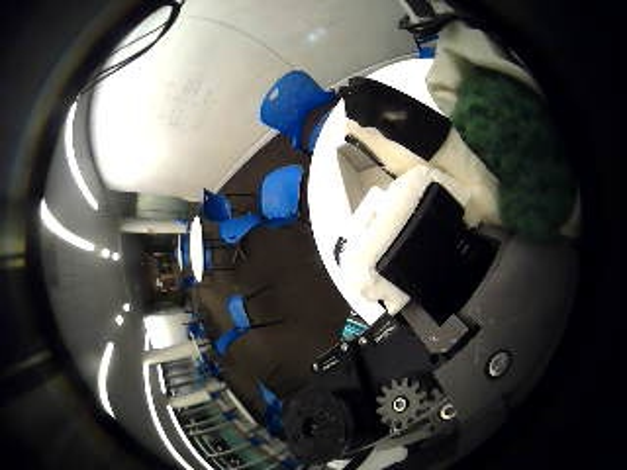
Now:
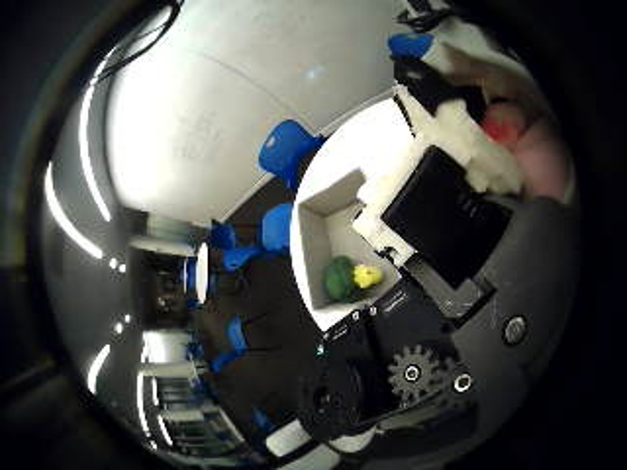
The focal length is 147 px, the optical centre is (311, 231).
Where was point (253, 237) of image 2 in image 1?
[251, 206]
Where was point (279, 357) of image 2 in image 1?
[283, 330]
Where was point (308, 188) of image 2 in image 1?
[331, 139]
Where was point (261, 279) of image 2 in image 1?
[260, 250]
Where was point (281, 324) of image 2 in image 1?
[284, 296]
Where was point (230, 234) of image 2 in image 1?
[223, 204]
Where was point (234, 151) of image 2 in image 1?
[226, 113]
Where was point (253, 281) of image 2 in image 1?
[252, 253]
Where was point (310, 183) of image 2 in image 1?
[333, 132]
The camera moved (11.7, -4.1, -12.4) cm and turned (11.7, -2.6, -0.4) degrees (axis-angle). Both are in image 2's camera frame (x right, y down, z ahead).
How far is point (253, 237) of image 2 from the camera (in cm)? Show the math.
In image 1: (251, 206)
Lens distortion: small
Corrected for the turn = (251, 206) rotated by (-11.7, 2.6, 0.4) degrees = (259, 236)
Shift in x = 259 - 253 = 6 px, too small to triangulate
Depth ≈ 244.1 cm
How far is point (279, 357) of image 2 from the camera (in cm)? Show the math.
In image 1: (283, 330)
Lens distortion: too large to triangulate
Depth ≈ 156.3 cm
